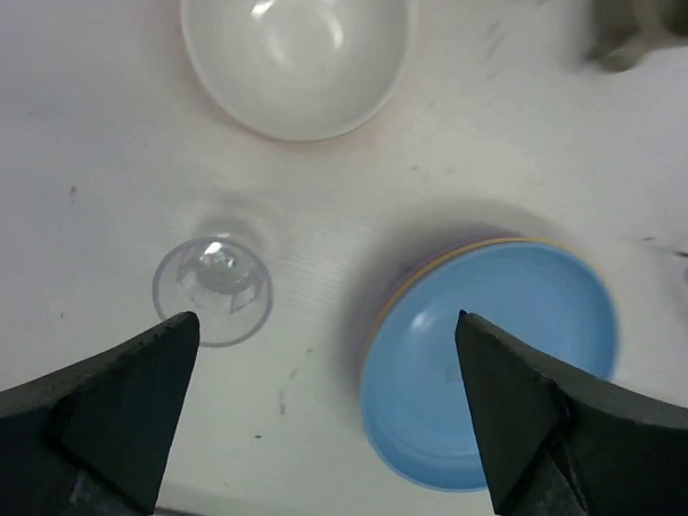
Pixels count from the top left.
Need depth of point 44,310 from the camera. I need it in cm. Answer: 30.2
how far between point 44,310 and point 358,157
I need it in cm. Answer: 23.8
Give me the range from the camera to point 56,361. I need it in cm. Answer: 31.4
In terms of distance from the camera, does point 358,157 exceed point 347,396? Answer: No.
